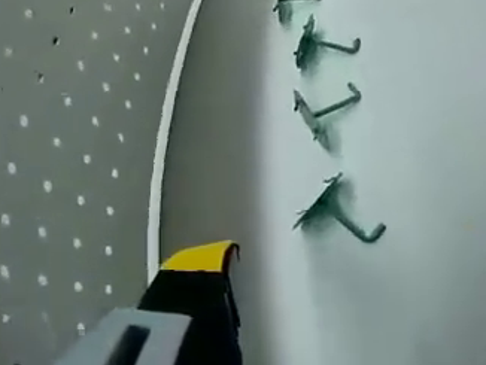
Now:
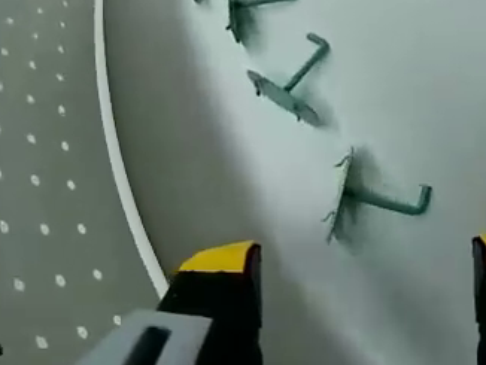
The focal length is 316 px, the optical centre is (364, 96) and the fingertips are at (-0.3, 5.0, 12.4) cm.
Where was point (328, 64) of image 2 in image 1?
[354, 109]
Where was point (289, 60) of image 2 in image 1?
[328, 95]
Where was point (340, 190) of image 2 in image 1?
[317, 198]
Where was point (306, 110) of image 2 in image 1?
[322, 135]
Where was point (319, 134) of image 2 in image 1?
[324, 155]
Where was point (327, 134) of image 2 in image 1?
[330, 157]
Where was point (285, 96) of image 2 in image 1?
[313, 119]
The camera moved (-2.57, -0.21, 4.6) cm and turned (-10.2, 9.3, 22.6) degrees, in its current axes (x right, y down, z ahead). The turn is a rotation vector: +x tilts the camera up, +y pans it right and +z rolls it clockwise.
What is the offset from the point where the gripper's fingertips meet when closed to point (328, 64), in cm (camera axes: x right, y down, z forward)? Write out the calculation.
In image 1: (354, 109)
Lens distortion: small
With the camera's turn undone = (354, 109) rotated by (10.2, -9.3, -22.6) degrees = (298, 67)
Disparity in x = 298 - 328 = -30 px
Pixels from centre = 298 - 364 = -66 px
Depth = (focal length × move right - pixels from centre × move ahead) / disparity = (316 × (-2.57) - (-66) × 4.6) / (-30) = (-812.12 - (-303.6)) / (-30) = -508.52 / (-30) = 17.0 cm
Right of the camera = (x - centre x) × depth / focal length = (328 - 364) × 17.0 / 316 = -1.9 cm
Down from the camera = (y - centre y) × depth / focal length = (64 - 96) × 17.0 / 316 = -1.7 cm
From the fingertips = (right, down, depth) - fingertips = (-1.9, -1.7, 17.0) - (-0.3, 5.0, 12.4) = (-1.6, -6.7, 4.6) cm
Would closing now pinch that exact spot? no
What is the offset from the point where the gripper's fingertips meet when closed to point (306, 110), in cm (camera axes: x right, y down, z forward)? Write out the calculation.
In image 1: (322, 135)
Lens distortion: small
With the camera's turn undone = (322, 135) rotated by (10.2, -9.3, -22.6) degrees = (278, 104)
Disparity in x = 278 - 306 = -28 px
Pixels from centre = 278 - 364 = -86 px
Depth = (focal length × move right - pixels from centre × move ahead) / disparity = (316 × (-2.57) - (-86) × 4.6) / (-28) = (-812.12 - (-395.6)) / (-28) = -416.52 / (-28) = 14.9 cm
Right of the camera = (x - centre x) × depth / focal length = (306 - 364) × 14.9 / 316 = -2.7 cm
Down from the camera = (y - centre y) × depth / focal length = (110 - 96) × 14.9 / 316 = 0.7 cm
From the fingertips = (right, down, depth) - fingertips = (-2.7, 0.7, 14.9) - (-0.3, 5.0, 12.4) = (-2.4, -4.3, 2.5) cm
Would closing now pinch that exact spot? no
